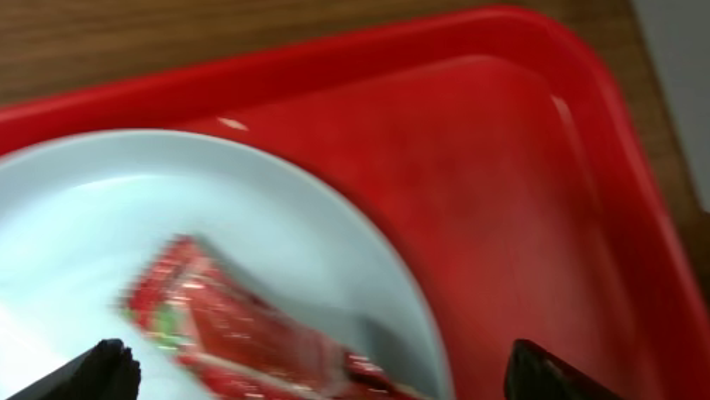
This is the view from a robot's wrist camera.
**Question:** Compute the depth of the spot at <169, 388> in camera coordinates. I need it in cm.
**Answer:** around 14.5 centimeters

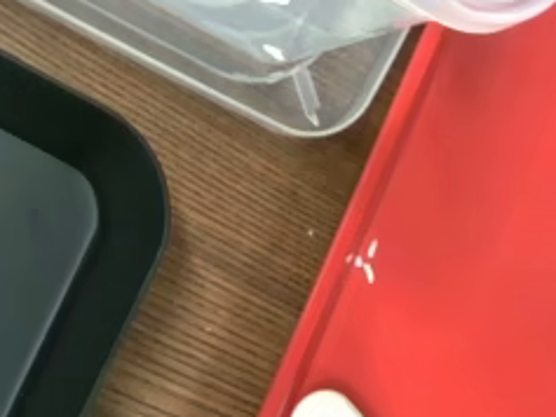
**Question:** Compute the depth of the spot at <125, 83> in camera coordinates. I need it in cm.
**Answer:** around 21.4 centimeters

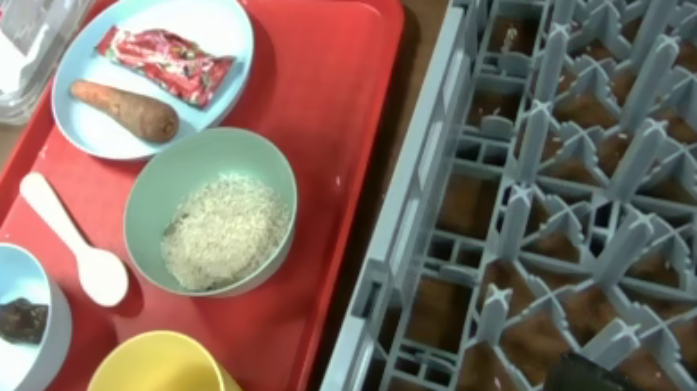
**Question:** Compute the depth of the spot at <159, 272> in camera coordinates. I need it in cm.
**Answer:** around 38.0 centimeters

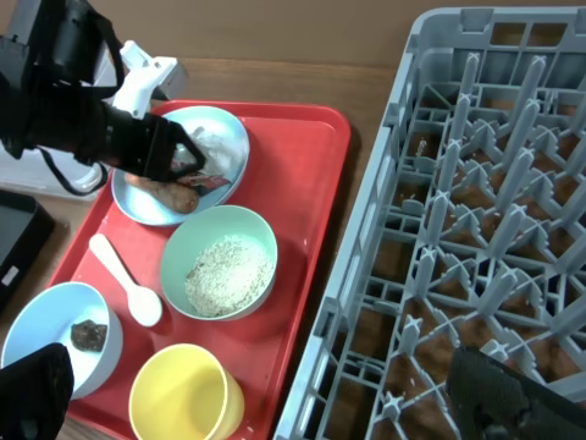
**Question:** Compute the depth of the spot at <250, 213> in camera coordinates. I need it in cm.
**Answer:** around 39.2 centimeters

